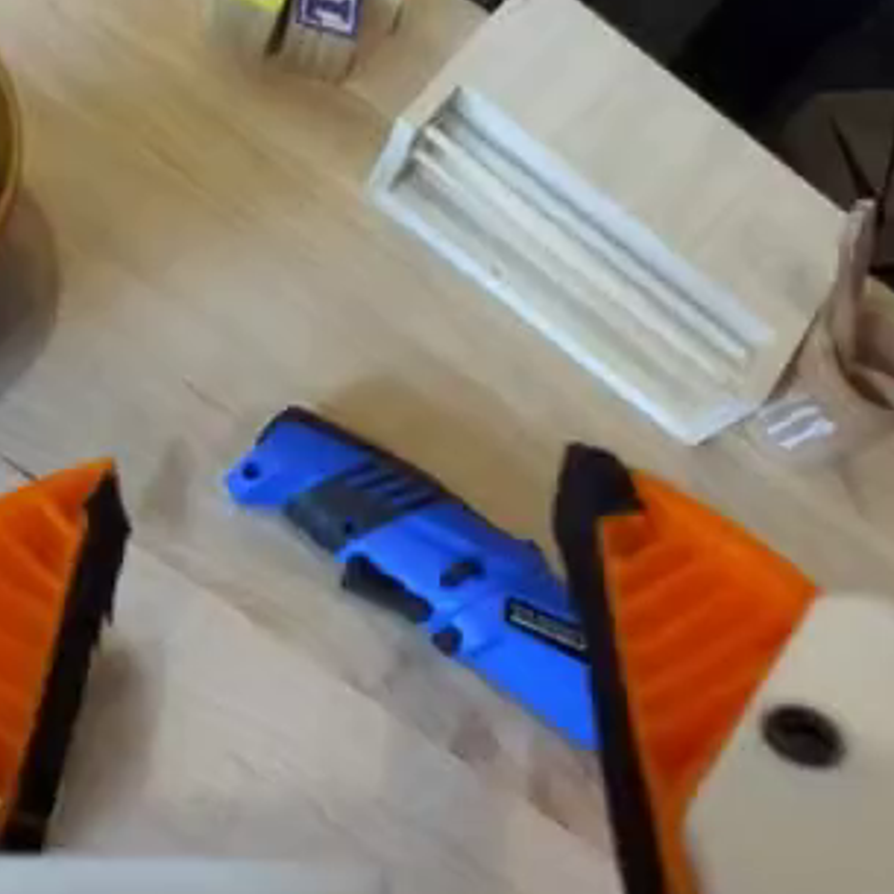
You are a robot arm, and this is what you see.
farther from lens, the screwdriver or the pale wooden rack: the pale wooden rack
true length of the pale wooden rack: 20 cm
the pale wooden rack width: 14 cm
